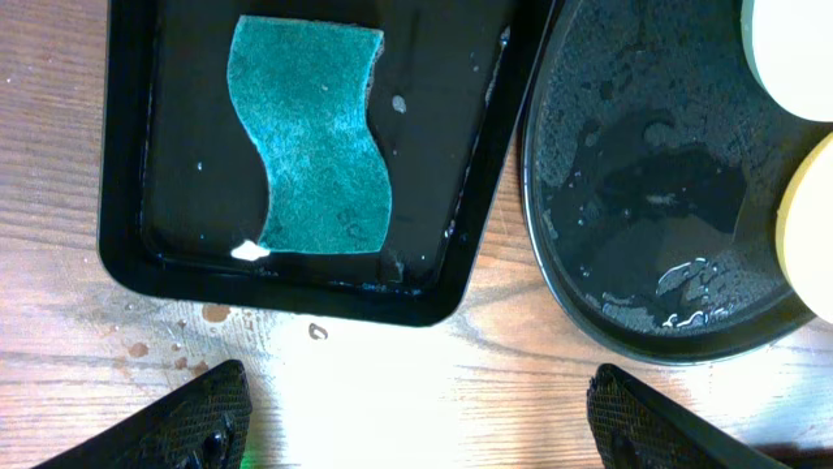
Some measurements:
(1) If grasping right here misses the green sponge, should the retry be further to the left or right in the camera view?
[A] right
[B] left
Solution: B
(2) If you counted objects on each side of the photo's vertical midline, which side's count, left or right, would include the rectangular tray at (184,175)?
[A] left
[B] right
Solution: A
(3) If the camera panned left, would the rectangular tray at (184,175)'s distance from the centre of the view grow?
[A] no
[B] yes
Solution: A
